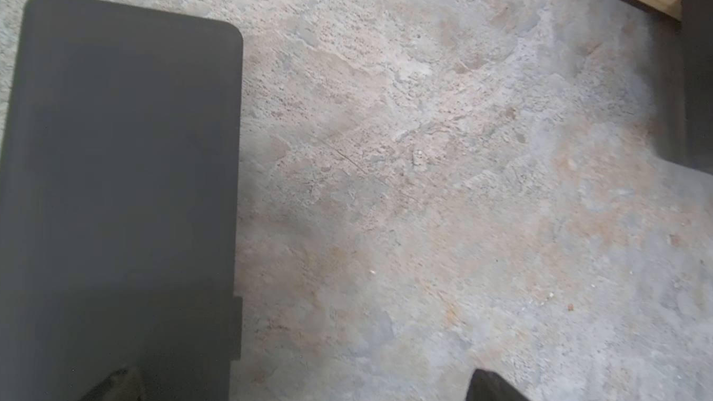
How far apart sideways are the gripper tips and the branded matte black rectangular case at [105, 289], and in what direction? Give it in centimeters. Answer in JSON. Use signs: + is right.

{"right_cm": -5.9}

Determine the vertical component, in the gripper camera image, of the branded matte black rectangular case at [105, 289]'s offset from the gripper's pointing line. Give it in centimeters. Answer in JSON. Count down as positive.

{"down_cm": -1.5}

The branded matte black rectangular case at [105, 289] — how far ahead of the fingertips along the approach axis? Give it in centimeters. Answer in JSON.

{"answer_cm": 1.7}

